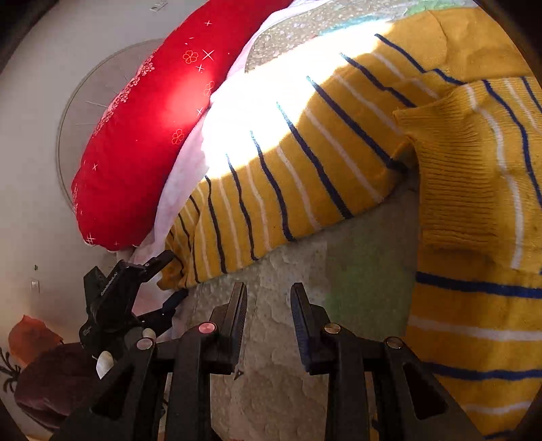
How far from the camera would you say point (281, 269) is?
Estimated at 138 mm.
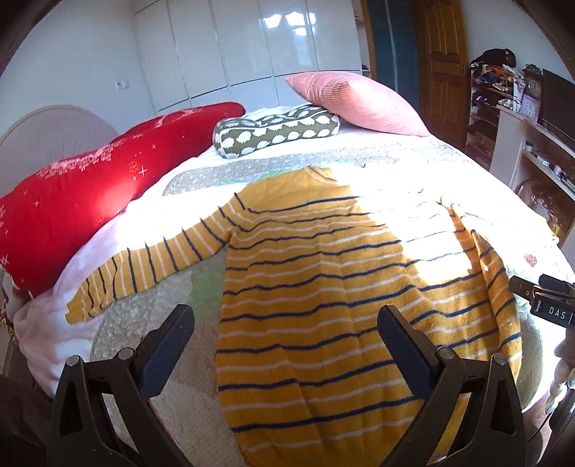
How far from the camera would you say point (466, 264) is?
Estimated at 216 mm.
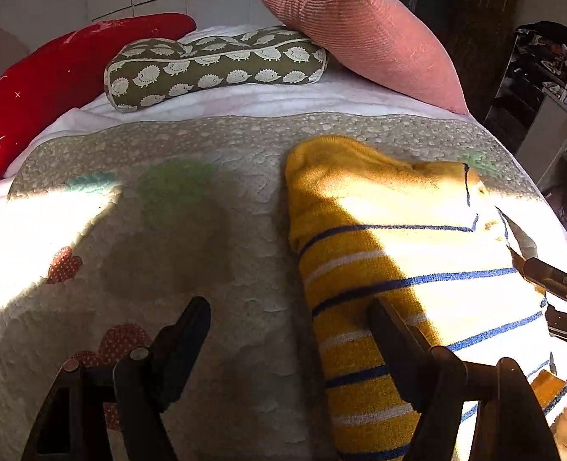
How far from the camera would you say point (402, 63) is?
Estimated at 302 mm.
